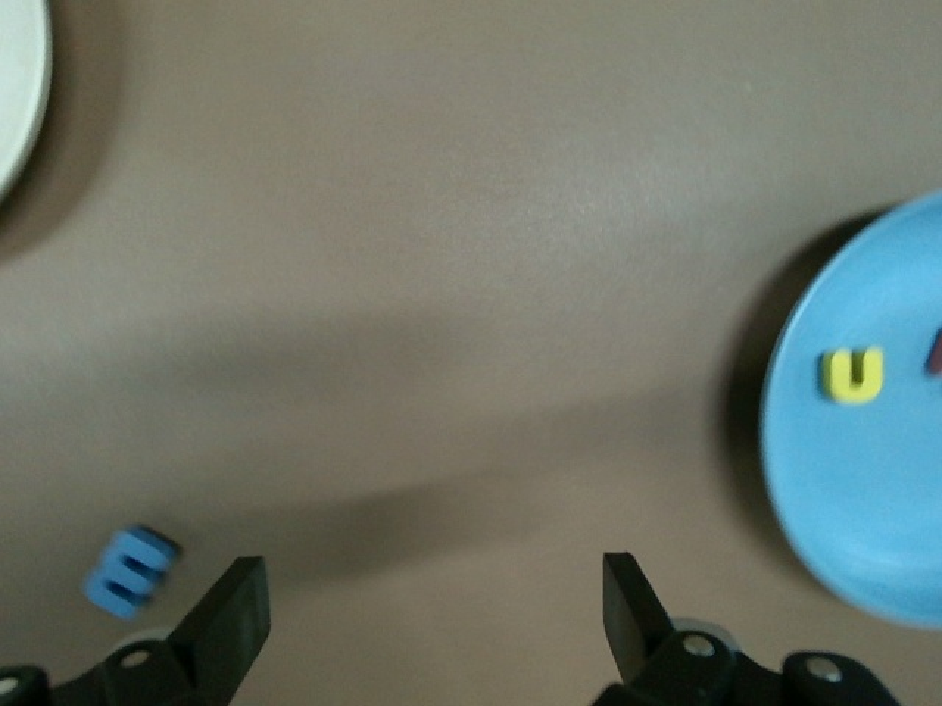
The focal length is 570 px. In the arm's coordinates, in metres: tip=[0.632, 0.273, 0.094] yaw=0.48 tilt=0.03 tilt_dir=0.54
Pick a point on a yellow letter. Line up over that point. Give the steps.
Yellow letter: at (851, 375)
Spot straight below the gripper: (441, 462)
Error right in the picture ≈ 0.189 m
Error up in the picture ≈ 0.037 m
Picture right, in the arm's axes = (cos(yaw), sin(yaw)) = (cos(0.48), sin(0.48)) = (0.887, 0.462)
Picture up, in the arm's axes = (-sin(yaw), cos(yaw)) = (-0.462, 0.887)
Move = error right * picture right + error up * picture up = 0.189 * (0.887, 0.462) + 0.037 * (-0.462, 0.887) = (0.151, 0.120) m
New position = tip + move = (0.632, 0.273) + (0.151, 0.120) = (0.783, 0.393) m
Length of the move = sqrt(0.151^2 + 0.120^2) = 0.193 m
Lined up already (within 0.02 m)? 0.193 >= 0.02, so no
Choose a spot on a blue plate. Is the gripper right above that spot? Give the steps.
Blue plate: at (851, 440)
Spot straight below the gripper: (441, 462)
Error right in the picture ≈ 0.192 m
Error up in the picture ≈ 0.006 m
Picture right, in the arm's axes = (cos(yaw), sin(yaw)) = (cos(0.48), sin(0.48)) = (0.887, 0.462)
Picture up, in the arm's axes = (-sin(yaw), cos(yaw)) = (-0.462, 0.887)
Move = error right * picture right + error up * picture up = 0.192 * (0.887, 0.462) + 0.006 * (-0.462, 0.887) = (0.168, 0.094) m
New position = tip + move = (0.632, 0.273) + (0.168, 0.094) = (0.800, 0.367) m
Length of the move = sqrt(0.168^2 + 0.094^2) = 0.193 m
Lined up (within 0.02 m)? 0.193 >= 0.02, so no
